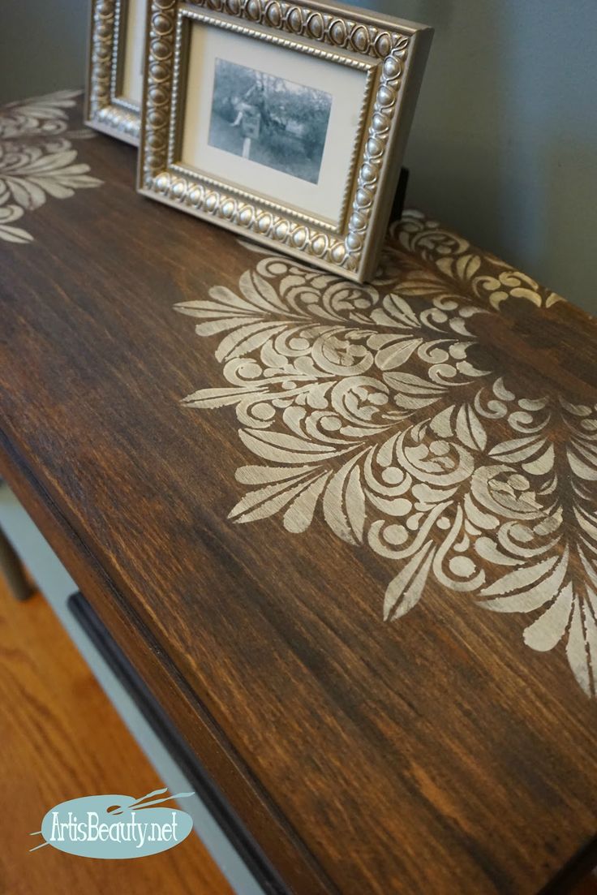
Q: Where along the depth axis is the black and white photograph at pixel x=269, y=120, counting from the camera (cm)? No need to be exact.
A: 96 cm
Q: Where along the depth axis is pixel x=173, y=129, counting from the camera (cm)? No need to be exact.
A: 101 cm
Q: Where along the depth axis is pixel x=558, y=664, counting from the camera (cm)? No need to be exact.
A: 71 cm
Q: Where along the depth axis is pixel x=154, y=52, counting from the camera (cm)? No need to be exact.
A: 98 cm
Q: Where along the depth axis is pixel x=504, y=428, counting from the camera (cm)? No need to be exact.
A: 85 cm
Q: Could you work out the distance between pixel x=154, y=52 and the black and white photograph at pixel x=269, y=120 (cm)? No need to be exact.
A: 13 cm
Q: Give me the direct distance from pixel x=173, y=129 to pixel x=504, y=428. [cm] No need to be exact.
A: 43 cm
